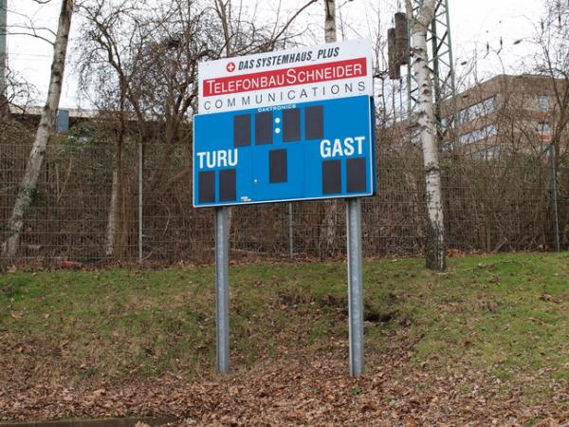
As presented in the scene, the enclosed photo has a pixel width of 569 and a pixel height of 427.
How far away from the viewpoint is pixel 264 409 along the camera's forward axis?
7.98m

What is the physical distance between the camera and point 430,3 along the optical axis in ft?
39.5

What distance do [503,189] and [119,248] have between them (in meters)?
9.12

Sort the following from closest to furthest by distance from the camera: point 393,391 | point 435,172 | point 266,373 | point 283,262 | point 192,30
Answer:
point 393,391
point 266,373
point 435,172
point 283,262
point 192,30

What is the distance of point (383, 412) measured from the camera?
7.25 m

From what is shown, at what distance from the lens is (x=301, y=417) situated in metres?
7.44

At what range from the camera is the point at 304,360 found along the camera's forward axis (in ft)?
32.9

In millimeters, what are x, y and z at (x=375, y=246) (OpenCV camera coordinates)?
(2036, 735, 14172)

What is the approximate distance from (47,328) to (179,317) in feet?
7.21

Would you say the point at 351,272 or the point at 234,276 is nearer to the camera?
the point at 351,272

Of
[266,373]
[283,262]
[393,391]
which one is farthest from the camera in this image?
[283,262]

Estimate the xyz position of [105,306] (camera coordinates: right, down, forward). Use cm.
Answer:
(-321, 167, 1130)

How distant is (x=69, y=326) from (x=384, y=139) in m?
9.26

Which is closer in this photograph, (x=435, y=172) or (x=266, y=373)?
(x=266, y=373)

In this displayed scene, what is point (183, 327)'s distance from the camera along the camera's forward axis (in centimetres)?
1092

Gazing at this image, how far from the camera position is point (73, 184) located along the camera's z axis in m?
13.4

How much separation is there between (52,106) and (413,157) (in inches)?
319

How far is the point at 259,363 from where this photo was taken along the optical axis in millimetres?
10109

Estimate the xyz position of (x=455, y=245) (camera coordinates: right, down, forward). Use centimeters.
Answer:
(398, 74, 1467)

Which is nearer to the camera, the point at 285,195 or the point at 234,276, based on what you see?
the point at 285,195

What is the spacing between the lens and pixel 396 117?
18703mm

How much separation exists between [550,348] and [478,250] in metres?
6.69

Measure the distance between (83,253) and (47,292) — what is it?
1685 mm
